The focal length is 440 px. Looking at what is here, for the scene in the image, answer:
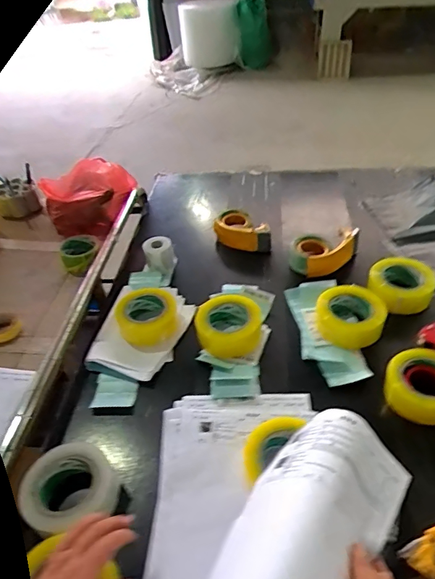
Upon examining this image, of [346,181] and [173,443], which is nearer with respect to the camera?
[173,443]

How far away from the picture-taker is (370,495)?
536 mm

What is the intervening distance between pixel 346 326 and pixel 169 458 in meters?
0.415

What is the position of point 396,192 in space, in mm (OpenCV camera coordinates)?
(516, -278, 1272)

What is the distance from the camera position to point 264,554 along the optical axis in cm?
47.4

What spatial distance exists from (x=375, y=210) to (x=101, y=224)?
2.458 ft

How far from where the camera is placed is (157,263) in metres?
1.032

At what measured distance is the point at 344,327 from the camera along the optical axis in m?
0.864

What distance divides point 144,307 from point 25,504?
0.437m

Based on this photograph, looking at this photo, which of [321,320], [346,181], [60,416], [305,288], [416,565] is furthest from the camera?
[346,181]

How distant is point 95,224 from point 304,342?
2.002 feet

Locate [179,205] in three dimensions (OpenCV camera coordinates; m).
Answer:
(-0.108, -0.240, 1.258)

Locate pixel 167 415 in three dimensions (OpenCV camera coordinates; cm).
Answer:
(-8.5, 21.7, 76.0)

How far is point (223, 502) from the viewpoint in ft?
2.134

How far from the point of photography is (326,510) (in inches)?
18.72

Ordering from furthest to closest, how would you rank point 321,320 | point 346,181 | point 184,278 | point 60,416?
point 346,181
point 184,278
point 321,320
point 60,416

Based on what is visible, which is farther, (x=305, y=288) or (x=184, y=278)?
(x=184, y=278)

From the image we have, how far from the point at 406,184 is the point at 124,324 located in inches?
36.22

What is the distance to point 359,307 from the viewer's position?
91.6cm

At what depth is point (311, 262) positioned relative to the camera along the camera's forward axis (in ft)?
3.303

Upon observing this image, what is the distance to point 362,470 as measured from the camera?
54.2 centimetres

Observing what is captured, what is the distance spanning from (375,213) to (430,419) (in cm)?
66.1

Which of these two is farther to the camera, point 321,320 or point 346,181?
point 346,181
